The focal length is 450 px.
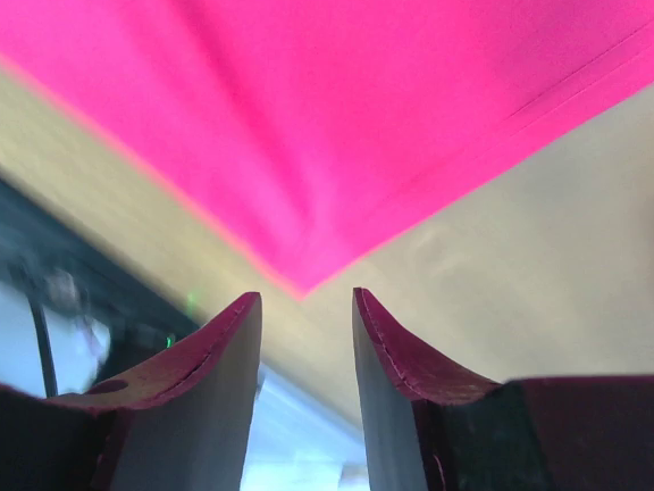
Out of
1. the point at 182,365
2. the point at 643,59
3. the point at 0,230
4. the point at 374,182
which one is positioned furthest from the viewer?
the point at 0,230

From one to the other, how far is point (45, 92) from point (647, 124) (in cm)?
25.2

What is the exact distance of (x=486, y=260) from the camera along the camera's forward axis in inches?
9.06

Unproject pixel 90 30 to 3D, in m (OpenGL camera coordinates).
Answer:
(-0.095, 0.086, -0.176)

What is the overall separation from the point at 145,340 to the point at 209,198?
0.161 meters

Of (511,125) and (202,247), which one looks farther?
(202,247)

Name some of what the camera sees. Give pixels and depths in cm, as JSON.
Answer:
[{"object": "shirt", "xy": [330, 102], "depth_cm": 18.0}]

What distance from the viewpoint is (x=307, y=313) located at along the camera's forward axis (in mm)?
303

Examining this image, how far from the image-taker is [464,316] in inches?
10.61

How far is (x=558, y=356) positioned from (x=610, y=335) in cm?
3.6

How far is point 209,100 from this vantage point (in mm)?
190

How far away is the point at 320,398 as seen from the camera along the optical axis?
407mm

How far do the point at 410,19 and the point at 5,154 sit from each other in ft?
0.748

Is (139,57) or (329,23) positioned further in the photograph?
(139,57)

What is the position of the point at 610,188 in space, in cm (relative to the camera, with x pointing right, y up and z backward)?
(11.6, 2.3, -18.3)

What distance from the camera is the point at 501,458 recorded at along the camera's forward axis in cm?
3.6

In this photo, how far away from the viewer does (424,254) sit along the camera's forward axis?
235 millimetres

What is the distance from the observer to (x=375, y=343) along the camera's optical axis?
0.317 ft
